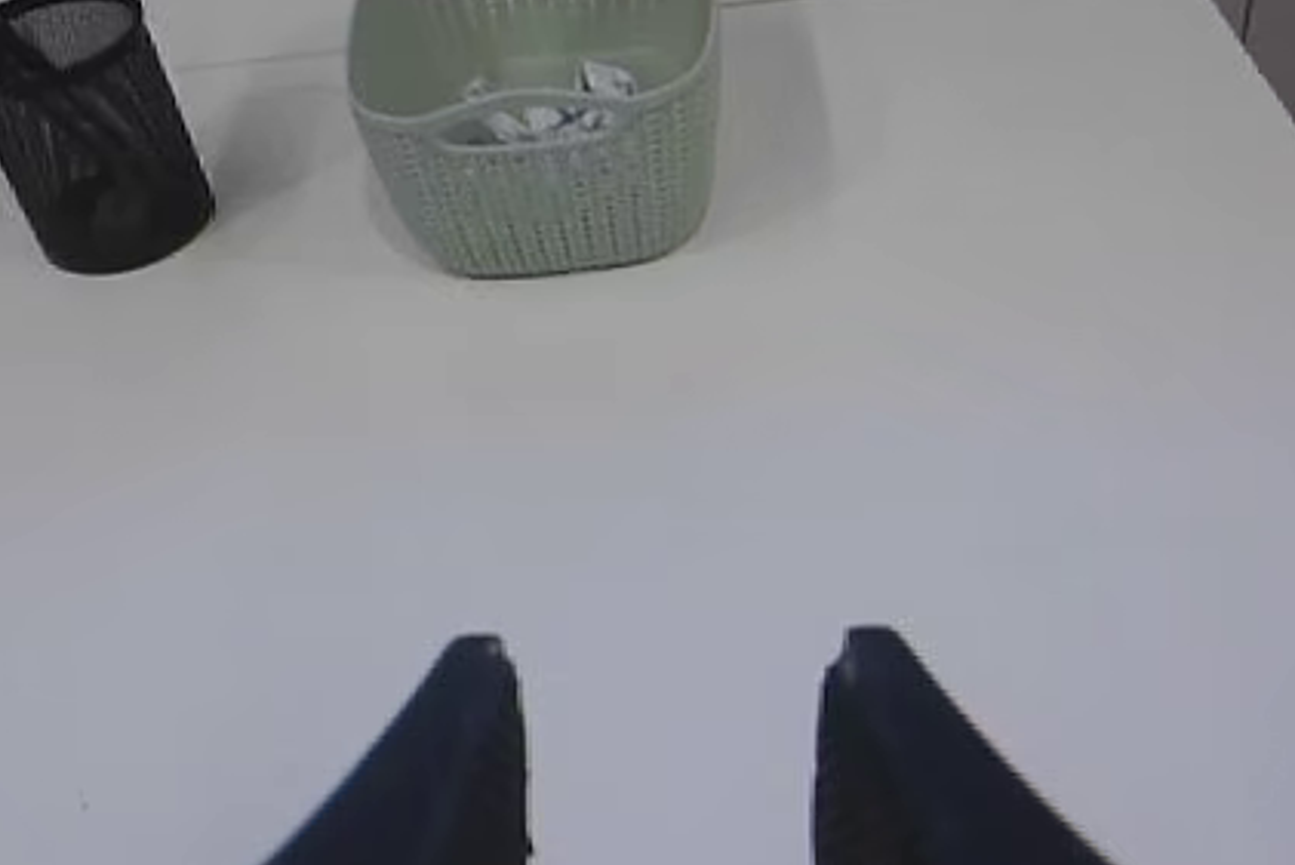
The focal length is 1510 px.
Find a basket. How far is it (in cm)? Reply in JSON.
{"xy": [539, 63], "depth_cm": 76.9}
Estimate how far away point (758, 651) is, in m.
0.49
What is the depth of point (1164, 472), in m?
0.53
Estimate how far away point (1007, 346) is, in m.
0.58
